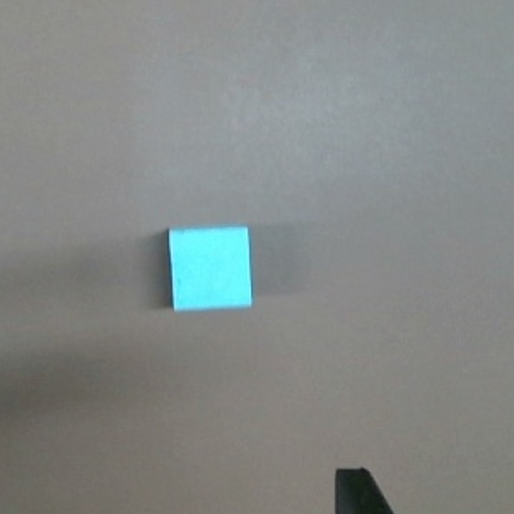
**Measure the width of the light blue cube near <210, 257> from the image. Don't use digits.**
two inches

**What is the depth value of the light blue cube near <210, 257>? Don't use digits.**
nineteen inches

